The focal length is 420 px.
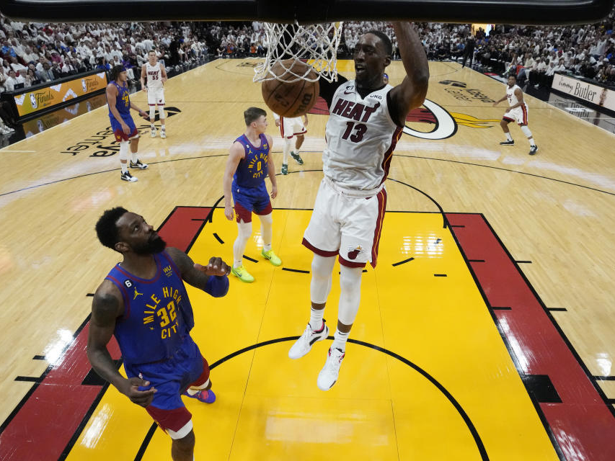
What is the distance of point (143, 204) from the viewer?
6325 millimetres

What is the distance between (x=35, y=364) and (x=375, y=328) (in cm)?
294

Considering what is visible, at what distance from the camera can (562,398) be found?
10.6 ft

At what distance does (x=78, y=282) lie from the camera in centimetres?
458

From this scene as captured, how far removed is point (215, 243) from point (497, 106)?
36.4 ft

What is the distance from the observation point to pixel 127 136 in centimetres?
693

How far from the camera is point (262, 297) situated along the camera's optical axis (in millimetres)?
4301

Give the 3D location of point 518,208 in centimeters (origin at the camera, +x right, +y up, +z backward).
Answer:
(322, 34, -636)

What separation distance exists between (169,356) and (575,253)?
502 centimetres

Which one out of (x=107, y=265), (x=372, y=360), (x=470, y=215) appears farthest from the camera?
(x=470, y=215)

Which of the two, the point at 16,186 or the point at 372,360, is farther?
the point at 16,186

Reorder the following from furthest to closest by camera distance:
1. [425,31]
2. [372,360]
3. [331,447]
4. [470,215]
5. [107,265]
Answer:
[425,31] > [470,215] > [107,265] > [372,360] > [331,447]

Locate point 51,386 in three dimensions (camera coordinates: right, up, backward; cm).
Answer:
(-201, -123, -331)

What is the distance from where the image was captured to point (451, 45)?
25633 millimetres

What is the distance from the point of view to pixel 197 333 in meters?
3.82

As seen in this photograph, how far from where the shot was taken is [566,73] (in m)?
15.2

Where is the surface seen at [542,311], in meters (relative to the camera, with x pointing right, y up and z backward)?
(2.35, -0.81, -4.15)

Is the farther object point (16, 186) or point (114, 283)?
point (16, 186)

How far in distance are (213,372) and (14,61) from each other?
13307 mm

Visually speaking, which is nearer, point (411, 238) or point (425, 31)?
point (411, 238)

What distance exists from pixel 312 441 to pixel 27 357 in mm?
2566

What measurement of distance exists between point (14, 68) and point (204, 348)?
12128mm

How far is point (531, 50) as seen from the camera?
18733 mm
